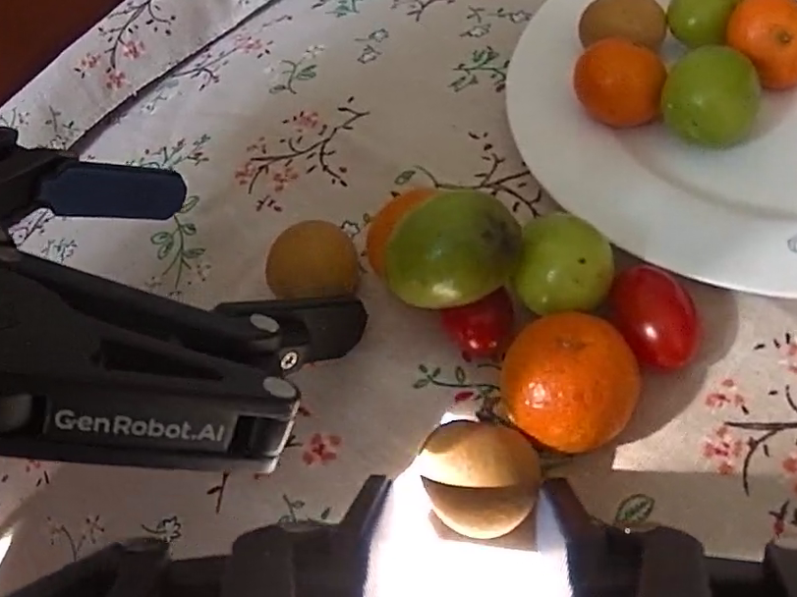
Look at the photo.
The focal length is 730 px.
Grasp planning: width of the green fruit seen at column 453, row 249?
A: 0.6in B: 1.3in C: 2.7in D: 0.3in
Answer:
B: 1.3in
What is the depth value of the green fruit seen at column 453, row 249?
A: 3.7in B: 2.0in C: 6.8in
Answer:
C: 6.8in
